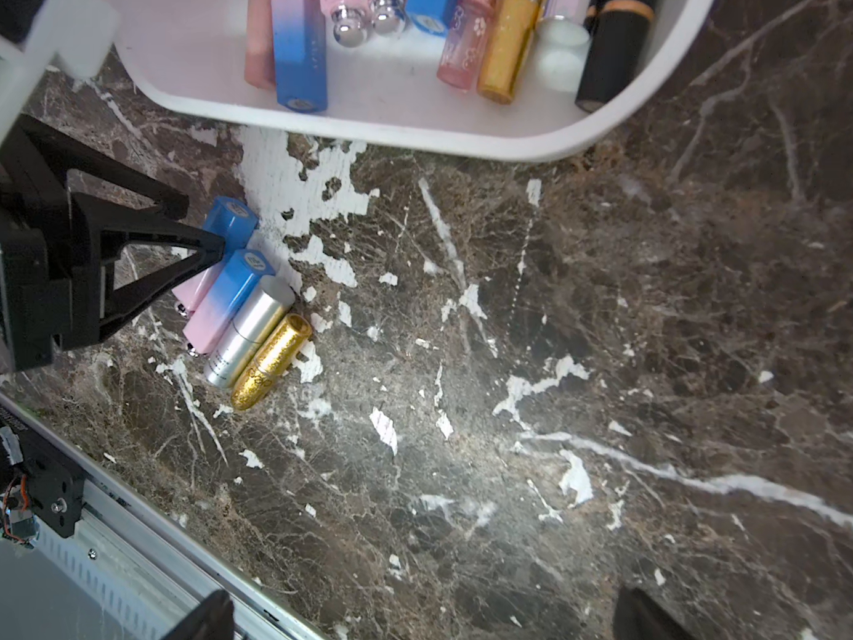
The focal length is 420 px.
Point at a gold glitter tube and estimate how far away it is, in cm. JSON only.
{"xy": [294, 331], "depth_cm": 24.0}
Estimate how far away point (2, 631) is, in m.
0.474
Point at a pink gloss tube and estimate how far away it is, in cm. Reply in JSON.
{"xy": [470, 28], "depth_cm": 18.1}
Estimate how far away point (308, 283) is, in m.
0.249
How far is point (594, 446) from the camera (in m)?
0.202
